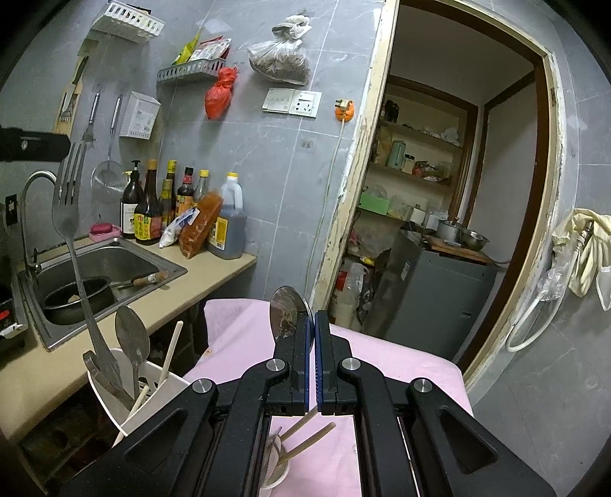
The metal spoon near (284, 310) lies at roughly 5.1 inches from the camera.
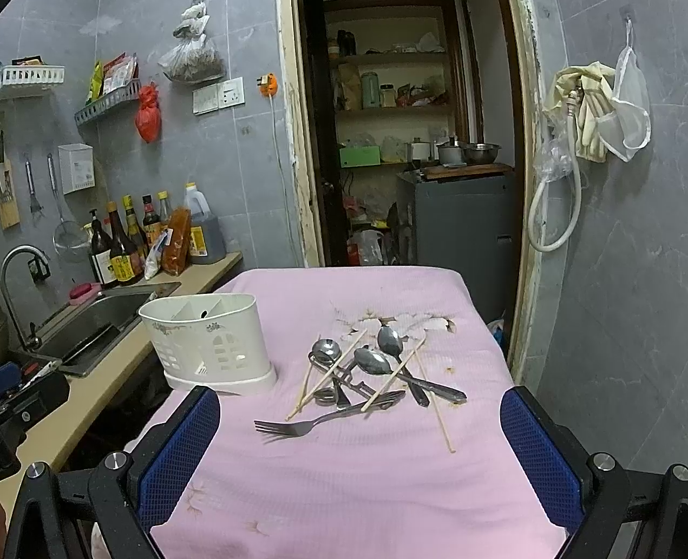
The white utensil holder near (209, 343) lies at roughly 15.6 inches from the camera.
